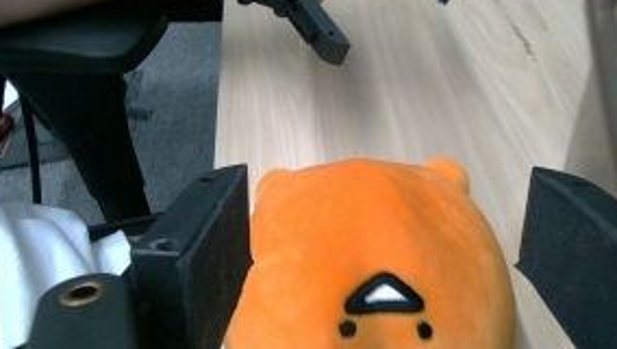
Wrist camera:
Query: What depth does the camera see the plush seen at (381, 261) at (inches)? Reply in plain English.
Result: I'd estimate 7 inches.
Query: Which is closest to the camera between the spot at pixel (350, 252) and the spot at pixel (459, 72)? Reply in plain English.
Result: It's the spot at pixel (350, 252).
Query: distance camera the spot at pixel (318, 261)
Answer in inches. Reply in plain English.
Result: It's about 7 inches away.
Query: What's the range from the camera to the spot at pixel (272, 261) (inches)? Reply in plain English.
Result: Estimated at 8 inches.
